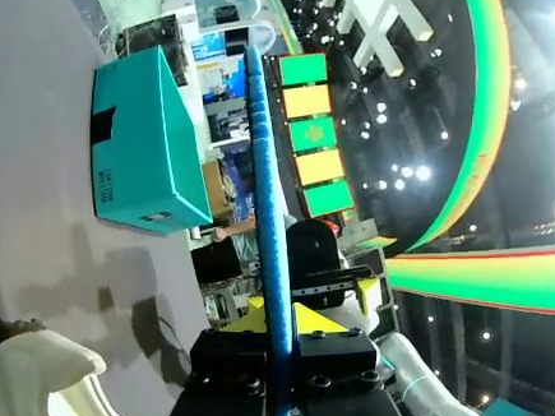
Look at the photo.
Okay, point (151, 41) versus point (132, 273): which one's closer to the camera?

That's point (132, 273).

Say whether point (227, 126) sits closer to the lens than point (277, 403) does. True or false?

false

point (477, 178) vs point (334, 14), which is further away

That's point (334, 14).

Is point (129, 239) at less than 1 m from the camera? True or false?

true

